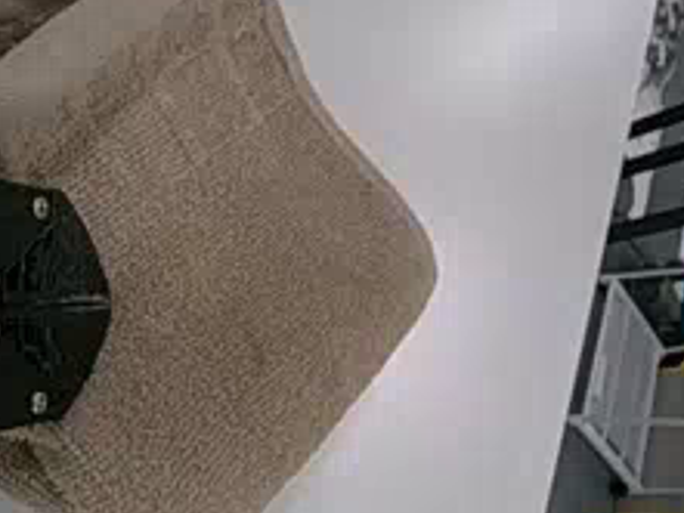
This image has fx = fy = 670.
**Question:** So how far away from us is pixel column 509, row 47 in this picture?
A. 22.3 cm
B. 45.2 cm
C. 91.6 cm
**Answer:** B

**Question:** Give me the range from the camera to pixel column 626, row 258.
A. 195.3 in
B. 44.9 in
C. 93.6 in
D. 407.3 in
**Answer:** C

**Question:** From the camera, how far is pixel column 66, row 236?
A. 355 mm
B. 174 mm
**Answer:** B

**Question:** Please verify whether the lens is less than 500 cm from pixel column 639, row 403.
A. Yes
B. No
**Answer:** A

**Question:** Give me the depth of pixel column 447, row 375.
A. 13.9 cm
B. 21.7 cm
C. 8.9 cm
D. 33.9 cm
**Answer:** D

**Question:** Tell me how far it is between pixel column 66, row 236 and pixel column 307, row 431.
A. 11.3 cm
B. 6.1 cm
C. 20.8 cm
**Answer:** A

